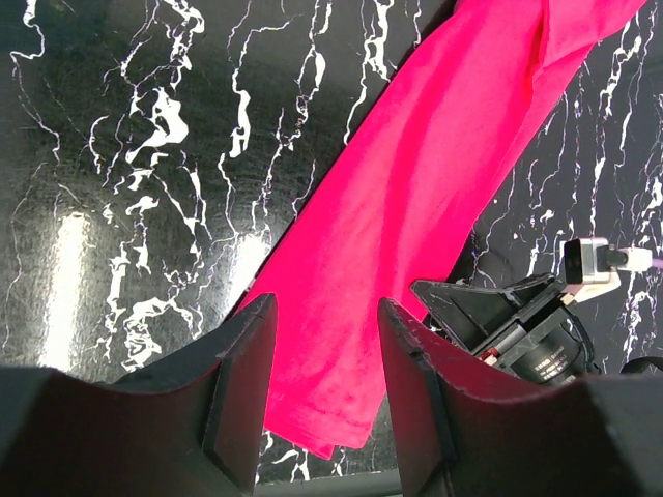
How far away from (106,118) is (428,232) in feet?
0.91

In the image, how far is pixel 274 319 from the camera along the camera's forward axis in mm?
143

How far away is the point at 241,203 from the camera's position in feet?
1.05

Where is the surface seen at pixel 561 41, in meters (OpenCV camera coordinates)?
(0.235, -0.216, 0.410)

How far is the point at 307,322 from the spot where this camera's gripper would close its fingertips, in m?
0.20

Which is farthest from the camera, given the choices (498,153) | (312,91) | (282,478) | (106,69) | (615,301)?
(615,301)

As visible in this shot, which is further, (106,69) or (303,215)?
(303,215)

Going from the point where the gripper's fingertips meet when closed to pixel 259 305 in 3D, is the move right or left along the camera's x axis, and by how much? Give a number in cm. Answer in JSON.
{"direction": "left", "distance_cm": 2.1}

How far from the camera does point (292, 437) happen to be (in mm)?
350

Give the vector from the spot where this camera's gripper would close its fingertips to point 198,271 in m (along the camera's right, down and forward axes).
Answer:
(-0.103, -0.004, 0.164)

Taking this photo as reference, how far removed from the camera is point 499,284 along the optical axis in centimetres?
43.9

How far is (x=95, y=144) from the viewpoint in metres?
0.28

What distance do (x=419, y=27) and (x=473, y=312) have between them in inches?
10.41

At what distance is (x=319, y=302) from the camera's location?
34.9 cm

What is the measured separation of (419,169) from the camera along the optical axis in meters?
0.36

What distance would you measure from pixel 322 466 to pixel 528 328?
0.734 ft

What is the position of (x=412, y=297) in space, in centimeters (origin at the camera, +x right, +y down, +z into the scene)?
(7.5, 4.3, 38.2)

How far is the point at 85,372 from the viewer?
0.29 metres

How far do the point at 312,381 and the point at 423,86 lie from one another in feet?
0.92

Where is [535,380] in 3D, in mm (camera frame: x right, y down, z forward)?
(167, 106, 332)

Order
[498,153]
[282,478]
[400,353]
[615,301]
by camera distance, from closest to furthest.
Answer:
[400,353] → [282,478] → [498,153] → [615,301]

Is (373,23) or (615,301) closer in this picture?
(373,23)

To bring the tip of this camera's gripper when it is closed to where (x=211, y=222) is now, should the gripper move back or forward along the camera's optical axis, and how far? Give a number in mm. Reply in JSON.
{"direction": "forward", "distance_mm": 165}

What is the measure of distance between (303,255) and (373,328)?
0.320 feet

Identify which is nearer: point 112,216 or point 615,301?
point 112,216

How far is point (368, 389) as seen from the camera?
1.228 feet
